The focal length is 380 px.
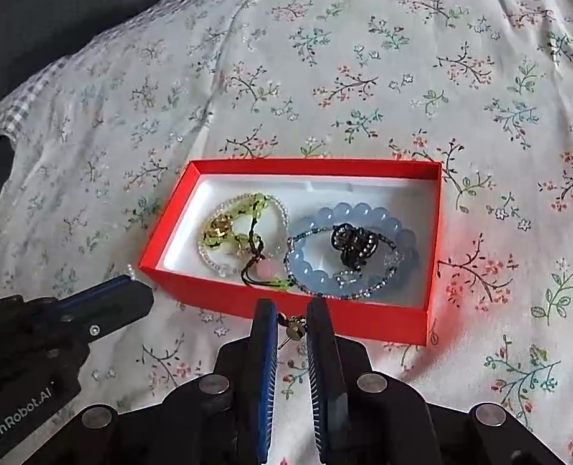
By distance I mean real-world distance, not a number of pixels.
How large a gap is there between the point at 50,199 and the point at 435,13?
1.731 ft

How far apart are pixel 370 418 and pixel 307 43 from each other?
374mm

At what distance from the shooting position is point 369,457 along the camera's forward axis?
65 mm

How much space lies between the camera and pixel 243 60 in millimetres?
388

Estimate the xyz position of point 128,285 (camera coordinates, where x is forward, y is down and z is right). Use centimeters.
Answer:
(17.4, 2.6, -7.6)

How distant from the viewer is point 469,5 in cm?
31.0

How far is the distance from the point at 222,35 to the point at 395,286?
0.379 m

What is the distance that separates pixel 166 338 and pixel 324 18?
1.153 ft

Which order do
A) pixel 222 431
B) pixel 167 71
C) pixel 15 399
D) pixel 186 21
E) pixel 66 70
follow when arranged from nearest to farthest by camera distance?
pixel 222 431
pixel 15 399
pixel 167 71
pixel 186 21
pixel 66 70

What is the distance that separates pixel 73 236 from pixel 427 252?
338 mm

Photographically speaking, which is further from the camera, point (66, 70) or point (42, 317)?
point (66, 70)

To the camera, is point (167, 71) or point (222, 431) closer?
point (222, 431)

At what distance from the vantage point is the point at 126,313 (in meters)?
0.168

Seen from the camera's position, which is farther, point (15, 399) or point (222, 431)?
point (15, 399)

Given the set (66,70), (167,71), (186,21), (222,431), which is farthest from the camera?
(66,70)

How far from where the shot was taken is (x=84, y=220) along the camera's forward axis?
36.6cm

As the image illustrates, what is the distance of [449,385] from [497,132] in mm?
189

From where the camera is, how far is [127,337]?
0.887ft

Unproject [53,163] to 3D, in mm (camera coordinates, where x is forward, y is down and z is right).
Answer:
(511, -102, -361)

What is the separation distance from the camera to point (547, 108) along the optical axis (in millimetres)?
248

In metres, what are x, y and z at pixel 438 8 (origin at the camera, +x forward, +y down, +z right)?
(0.325, -0.230, 0.157)

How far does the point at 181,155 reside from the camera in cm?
35.9

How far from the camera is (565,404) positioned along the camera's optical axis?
6.02 inches
